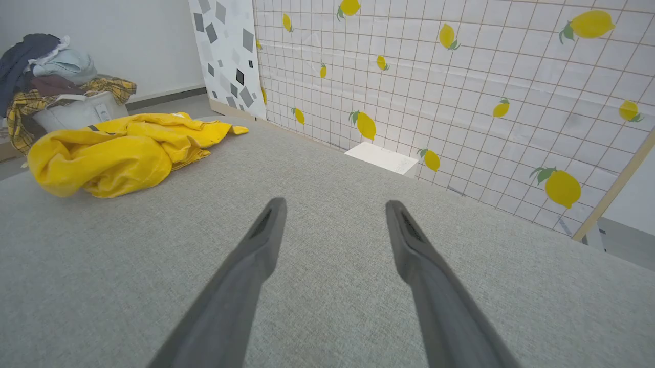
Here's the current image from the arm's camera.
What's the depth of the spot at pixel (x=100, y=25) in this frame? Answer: 129.1 centimetres.
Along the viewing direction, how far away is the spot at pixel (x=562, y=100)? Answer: 54.0 centimetres.
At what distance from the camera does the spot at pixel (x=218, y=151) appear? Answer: 37.1 centimetres.
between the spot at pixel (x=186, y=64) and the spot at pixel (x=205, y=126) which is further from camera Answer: The spot at pixel (x=186, y=64).
